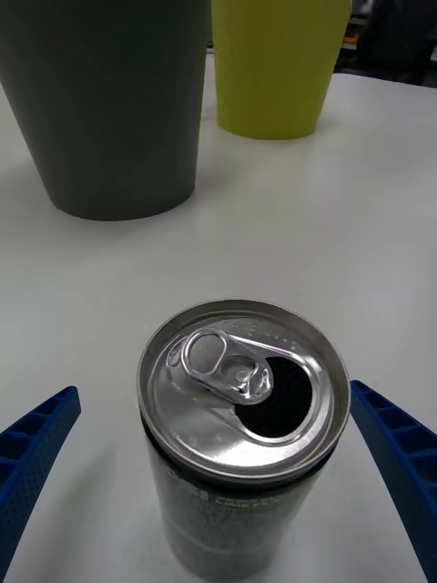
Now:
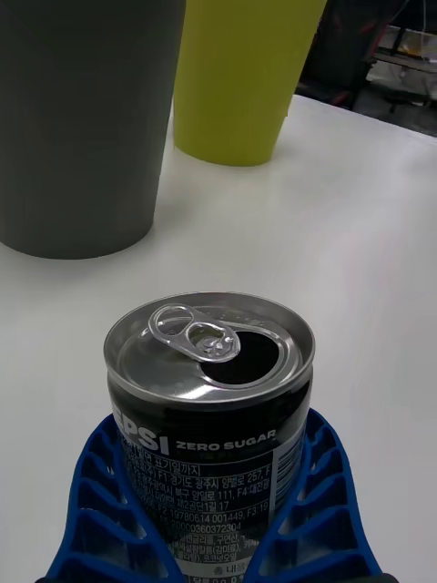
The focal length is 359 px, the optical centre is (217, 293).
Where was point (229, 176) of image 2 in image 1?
[270, 149]
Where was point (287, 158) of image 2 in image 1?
[331, 130]
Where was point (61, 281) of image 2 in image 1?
[105, 238]
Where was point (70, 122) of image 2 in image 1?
[107, 83]
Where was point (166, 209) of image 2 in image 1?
[205, 179]
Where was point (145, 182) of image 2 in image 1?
[180, 145]
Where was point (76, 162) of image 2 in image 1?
[114, 123]
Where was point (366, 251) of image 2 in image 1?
[412, 210]
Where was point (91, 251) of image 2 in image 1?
[133, 213]
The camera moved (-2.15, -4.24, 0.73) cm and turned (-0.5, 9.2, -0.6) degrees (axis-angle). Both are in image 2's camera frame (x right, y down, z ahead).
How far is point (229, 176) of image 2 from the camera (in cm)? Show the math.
Same point in image 1: (270, 149)
Lens distortion: small
Without the rotation = (270, 149) rotated by (0.5, -9.2, 0.6) degrees = (214, 147)
Shift in y = 147 − 176 = -29 px
Pixels from centre = 147 − 293 = -146 px
Depth = (focal length × move down − pixels from centre × move ahead) ÷ shift = (359 × (-4.24) − (-146) × 0.73) ÷ (-29) = (-1522.16 − (-106.58)) ÷ (-29) = -1415.58 ÷ (-29) = 48.8 cm
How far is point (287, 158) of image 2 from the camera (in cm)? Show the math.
Same point in image 1: (331, 130)
Lens distortion: small
Without the rotation = (331, 130) rotated by (0.5, -9.2, 0.6) degrees = (272, 133)
Shift in y = 133 − 158 = -25 px
Pixels from centre = 133 − 293 = -160 px
Depth = (focal length × move down − pixels from centre × move ahead) ÷ shift = (359 × (-4.24) − (-160) × 0.73) ÷ (-25) = (-1522.16 − (-116.8)) ÷ (-25) = -1405.36 ÷ (-25) = 56.2 cm
